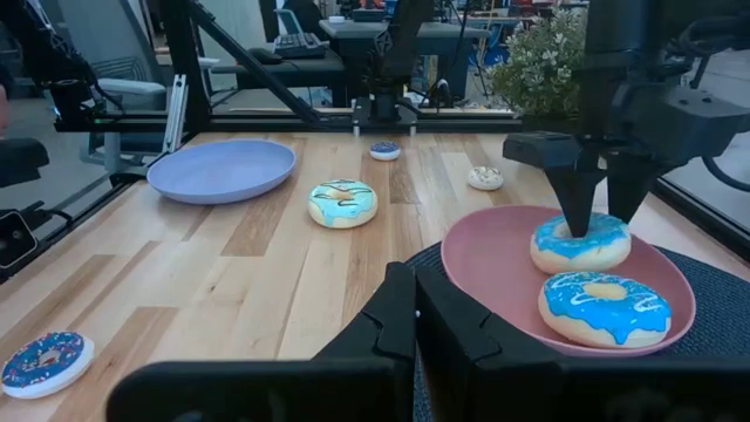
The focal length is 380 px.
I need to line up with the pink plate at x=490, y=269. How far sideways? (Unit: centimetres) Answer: 9.2 cm right, roughly.
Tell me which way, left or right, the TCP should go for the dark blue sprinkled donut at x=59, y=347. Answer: Left, judging by the image.
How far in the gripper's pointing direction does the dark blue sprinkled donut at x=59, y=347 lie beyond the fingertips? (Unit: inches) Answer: The dark blue sprinkled donut at x=59, y=347: 4.4 in.
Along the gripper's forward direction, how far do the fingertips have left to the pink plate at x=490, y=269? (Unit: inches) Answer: 8.3 in.
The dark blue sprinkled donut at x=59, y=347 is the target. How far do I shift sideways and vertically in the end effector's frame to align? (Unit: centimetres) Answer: It's 22.9 cm left and 12.1 cm down in the gripper's frame.
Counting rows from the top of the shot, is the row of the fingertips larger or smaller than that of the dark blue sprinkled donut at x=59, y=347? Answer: The row number is smaller for the fingertips.
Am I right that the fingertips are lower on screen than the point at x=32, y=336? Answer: No.
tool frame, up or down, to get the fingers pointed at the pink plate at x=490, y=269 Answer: In the gripper's frame, pointing straight at the pink plate at x=490, y=269 requires the gripper to move down.
